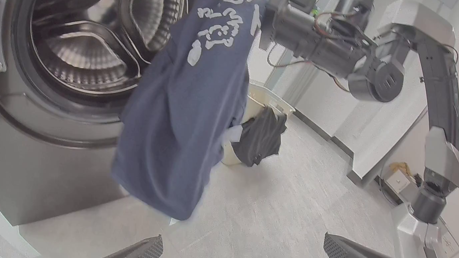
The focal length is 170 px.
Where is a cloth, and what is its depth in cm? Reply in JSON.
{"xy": [258, 141], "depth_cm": 71.8}
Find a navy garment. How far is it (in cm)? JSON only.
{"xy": [190, 96], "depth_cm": 18.4}
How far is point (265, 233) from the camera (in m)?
0.628
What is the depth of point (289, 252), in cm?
60.5
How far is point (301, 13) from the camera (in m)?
0.181
